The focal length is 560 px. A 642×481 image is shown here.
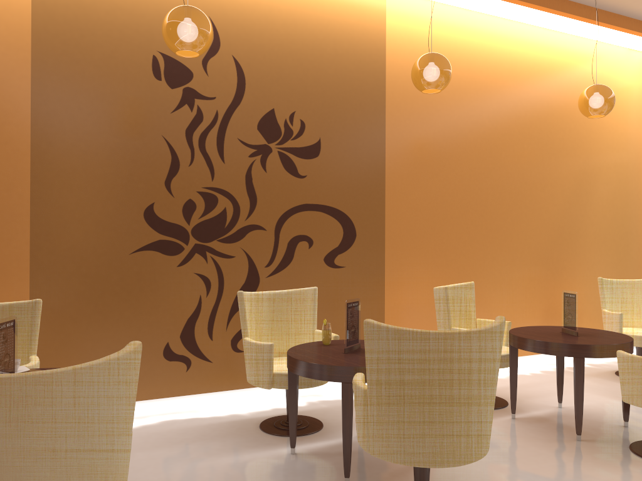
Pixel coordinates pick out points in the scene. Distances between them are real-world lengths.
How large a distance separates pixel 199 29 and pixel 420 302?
11.6 feet

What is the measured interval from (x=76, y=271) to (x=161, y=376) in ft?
3.54

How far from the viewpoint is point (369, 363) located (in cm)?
262

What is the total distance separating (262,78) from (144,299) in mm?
2151

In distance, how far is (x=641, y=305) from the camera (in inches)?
239

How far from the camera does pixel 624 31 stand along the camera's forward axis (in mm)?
6484

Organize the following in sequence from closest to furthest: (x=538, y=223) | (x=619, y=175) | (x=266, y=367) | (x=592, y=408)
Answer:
(x=266, y=367) < (x=592, y=408) < (x=538, y=223) < (x=619, y=175)

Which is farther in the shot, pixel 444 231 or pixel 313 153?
pixel 444 231

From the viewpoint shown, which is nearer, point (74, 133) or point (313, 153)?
point (74, 133)

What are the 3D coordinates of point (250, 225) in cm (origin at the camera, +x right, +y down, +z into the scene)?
(-62, -13, 486)

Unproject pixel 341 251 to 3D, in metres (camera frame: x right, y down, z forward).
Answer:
(0.19, 0.10, 5.26)

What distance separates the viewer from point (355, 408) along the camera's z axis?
283cm

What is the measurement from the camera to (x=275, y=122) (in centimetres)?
497

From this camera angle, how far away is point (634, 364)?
3.50 meters

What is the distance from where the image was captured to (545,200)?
253 inches

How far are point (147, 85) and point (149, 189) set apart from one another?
0.84 m

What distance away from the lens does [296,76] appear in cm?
506

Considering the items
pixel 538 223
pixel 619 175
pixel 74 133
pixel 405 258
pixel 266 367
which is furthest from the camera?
pixel 619 175

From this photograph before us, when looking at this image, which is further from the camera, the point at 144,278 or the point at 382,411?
the point at 144,278

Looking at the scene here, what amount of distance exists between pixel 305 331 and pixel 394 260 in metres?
1.45

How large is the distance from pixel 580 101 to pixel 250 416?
12.8 ft

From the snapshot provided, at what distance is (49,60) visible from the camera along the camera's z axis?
4.17m

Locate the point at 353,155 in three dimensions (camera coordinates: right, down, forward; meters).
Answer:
(0.31, -0.82, 5.32)
